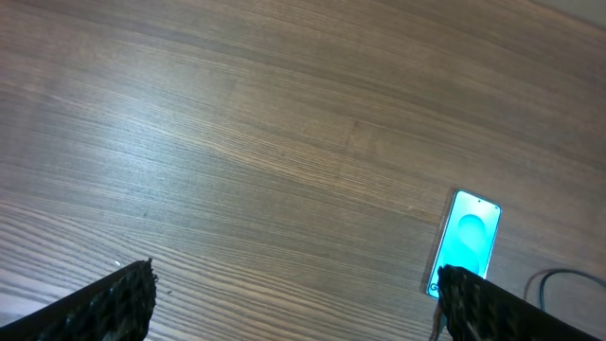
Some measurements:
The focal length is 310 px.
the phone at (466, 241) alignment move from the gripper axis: right 22cm and down 19cm
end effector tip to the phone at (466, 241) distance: 38cm
